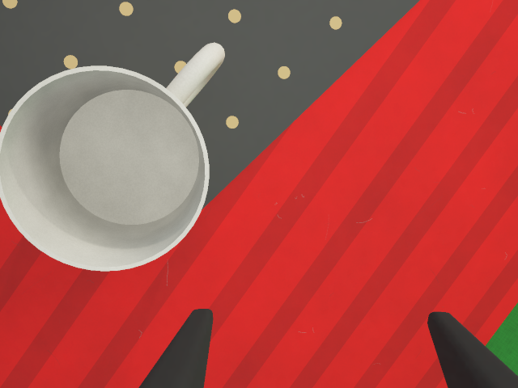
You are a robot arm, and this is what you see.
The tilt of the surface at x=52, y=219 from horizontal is 89 deg.
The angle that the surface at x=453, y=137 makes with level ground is 0 deg.
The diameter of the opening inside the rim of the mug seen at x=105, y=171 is 8 cm.
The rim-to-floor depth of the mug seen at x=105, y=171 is 7 cm.
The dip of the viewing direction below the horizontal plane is 78 deg.
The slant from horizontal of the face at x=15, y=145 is 89 deg.
